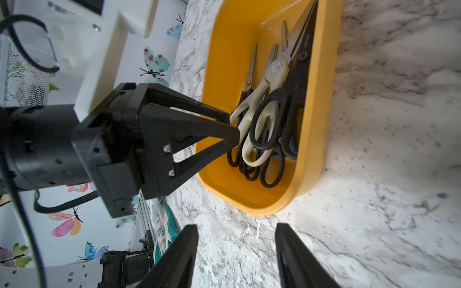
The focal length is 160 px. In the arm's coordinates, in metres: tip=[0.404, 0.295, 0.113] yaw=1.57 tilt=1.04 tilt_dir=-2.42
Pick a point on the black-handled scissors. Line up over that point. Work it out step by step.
Black-handled scissors: at (293, 88)
Where the gripper would land: (311, 215)
Offset right in the image ≈ 0.015 m (as if seen from straight overhead; perspective puts the point's pixel left of the landing spot)
Offset up in the image ≈ 0.109 m
Image right, in the arm's axes = (cos(yaw), sin(yaw)) = (cos(1.57), sin(1.57)) = (0.001, 1.000)
Image up, in the arm's axes = (-sin(yaw), cos(yaw)) = (-1.000, 0.001)
Move = offset right · image right + offset up · image up = 0.015 · (0.001, 1.000) + 0.109 · (-1.000, 0.001) = (-0.109, 0.015) m
Target = tip + move = (0.404, 0.295) + (-0.109, 0.015) = (0.295, 0.310) m
Distance to move = √((-0.109)² + 0.015²) = 0.110 m
Lined up before the move (within 0.02 m)? 0.110 ≥ 0.02, so no
